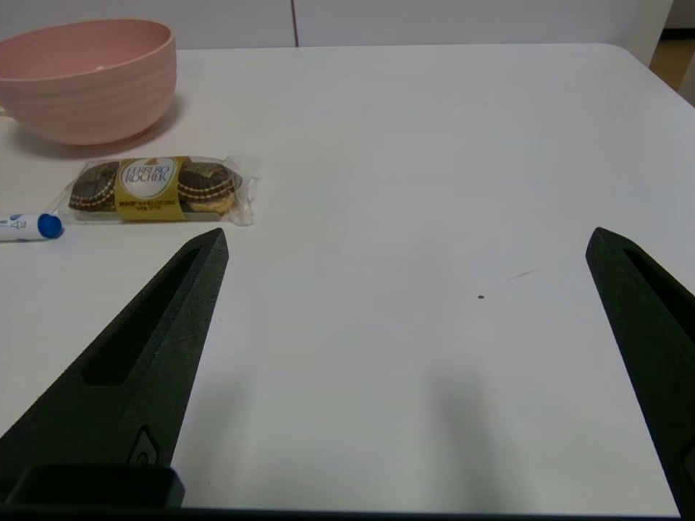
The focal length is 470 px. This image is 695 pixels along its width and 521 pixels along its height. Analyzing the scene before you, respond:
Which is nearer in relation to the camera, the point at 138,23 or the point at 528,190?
the point at 528,190

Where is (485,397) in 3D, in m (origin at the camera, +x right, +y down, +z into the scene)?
(0.062, 0.061, 0.207)

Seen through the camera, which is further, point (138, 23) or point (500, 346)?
point (138, 23)

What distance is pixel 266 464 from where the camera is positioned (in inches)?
7.52

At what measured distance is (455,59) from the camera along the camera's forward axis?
0.527m

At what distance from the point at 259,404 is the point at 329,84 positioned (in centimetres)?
37.1

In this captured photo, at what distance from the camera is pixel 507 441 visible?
0.191m

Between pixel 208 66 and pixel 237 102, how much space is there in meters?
0.115

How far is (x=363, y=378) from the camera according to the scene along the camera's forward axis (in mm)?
219

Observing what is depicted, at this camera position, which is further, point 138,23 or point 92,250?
point 138,23

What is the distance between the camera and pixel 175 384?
0.088 meters

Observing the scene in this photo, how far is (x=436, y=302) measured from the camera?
0.828 feet

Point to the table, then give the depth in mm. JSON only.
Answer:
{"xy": [405, 434], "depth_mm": 196}

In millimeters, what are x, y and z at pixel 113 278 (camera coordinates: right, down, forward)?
(-137, 11, 280)

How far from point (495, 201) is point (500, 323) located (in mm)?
110

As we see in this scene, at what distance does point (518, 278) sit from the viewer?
26.1 centimetres

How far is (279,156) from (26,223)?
178 mm

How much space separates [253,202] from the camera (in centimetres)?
33.3
